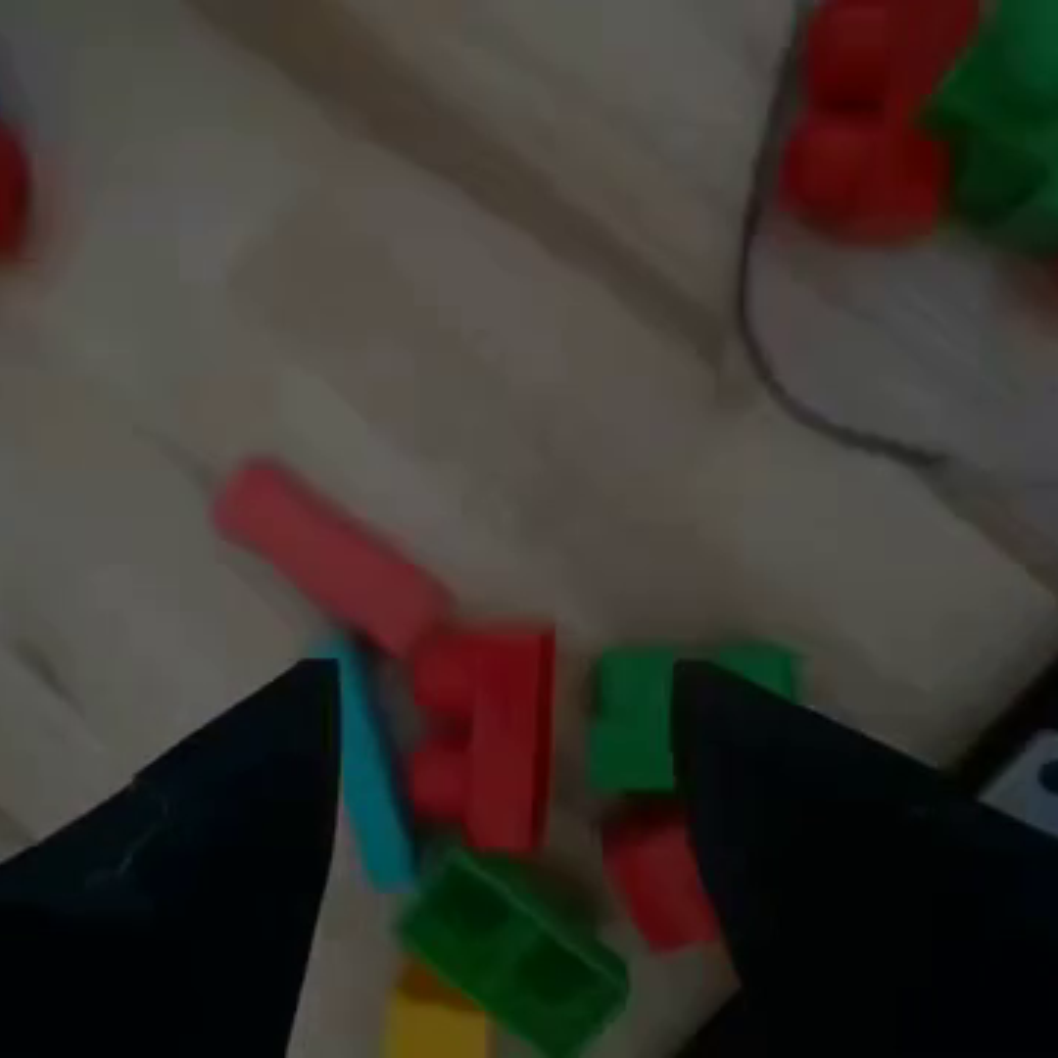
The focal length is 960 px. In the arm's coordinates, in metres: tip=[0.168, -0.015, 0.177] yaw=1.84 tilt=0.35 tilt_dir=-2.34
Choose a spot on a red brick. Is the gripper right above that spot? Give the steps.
Red brick: at (486, 733)
Where the gripper would land: (568, 554)
Offset right in the image ≈ -0.022 m
Offset up in the image ≈ -0.049 m
Image right, in the arm's axes = (cos(yaw), sin(yaw)) = (cos(1.84), sin(1.84)) = (-0.266, 0.964)
Image up, in the arm's axes = (-sin(yaw), cos(yaw)) = (-0.964, -0.266)
Move = offset right × image right + offset up × image up = -0.022 × (-0.266, 0.964) + (-0.049) × (-0.964, -0.266) = (0.053, -0.008) m
Target = tip + move = (0.168, -0.015) + (0.053, -0.008) = (0.221, -0.023) m
Length of the move = √(0.053² + (-0.008)²) = 0.054 m
Lined up (within 0.02 m)? 0.054 ≥ 0.02, so no
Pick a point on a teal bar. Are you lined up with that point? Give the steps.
Teal bar: at (365, 771)
Where the gripper would land: (568, 554)
Offset right in the image ≈ -0.058 m
Offset up in the image ≈ -0.065 m
Image right, in the arm's axes = (cos(yaw), sin(yaw)) = (cos(1.84), sin(1.84)) = (-0.266, 0.964)
Image up, in the arm's axes = (-sin(yaw), cos(yaw)) = (-0.964, -0.266)
Move = offset right × image right + offset up × image up = -0.058 × (-0.266, 0.964) + (-0.065) × (-0.964, -0.266) = (0.078, -0.039) m
Target = tip + move = (0.168, -0.015) + (0.078, -0.039) = (0.246, -0.054) m
Length of the move = √(0.078² + (-0.039)²) = 0.087 m
Lined up (within 0.02 m)? 0.087 ≥ 0.02, so no
